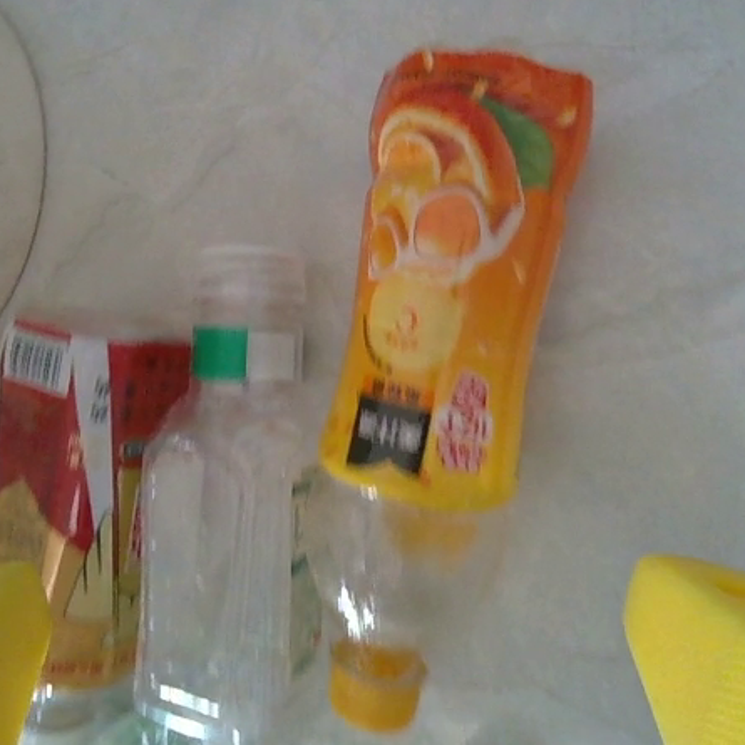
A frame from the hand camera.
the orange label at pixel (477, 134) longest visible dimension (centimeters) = 12
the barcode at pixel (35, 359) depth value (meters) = 0.23
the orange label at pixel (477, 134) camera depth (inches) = 7
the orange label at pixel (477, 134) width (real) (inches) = 2
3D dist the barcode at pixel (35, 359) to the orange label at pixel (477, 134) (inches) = 7
